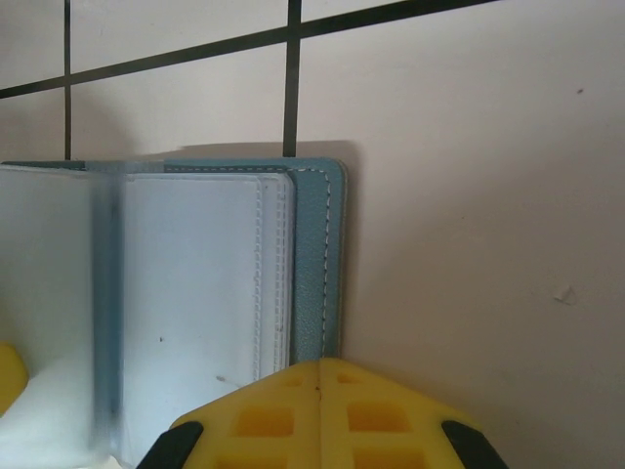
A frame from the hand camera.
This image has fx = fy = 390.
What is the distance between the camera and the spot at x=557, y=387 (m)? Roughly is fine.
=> ~0.07 metres
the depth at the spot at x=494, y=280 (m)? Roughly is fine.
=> ~0.08 metres
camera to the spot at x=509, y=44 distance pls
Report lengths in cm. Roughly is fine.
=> ~7 centimetres
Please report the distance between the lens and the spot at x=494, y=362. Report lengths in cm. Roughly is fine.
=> ~8 centimetres
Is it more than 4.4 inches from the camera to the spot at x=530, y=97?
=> No
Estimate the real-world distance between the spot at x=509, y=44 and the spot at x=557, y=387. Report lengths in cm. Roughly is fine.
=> ~7 centimetres
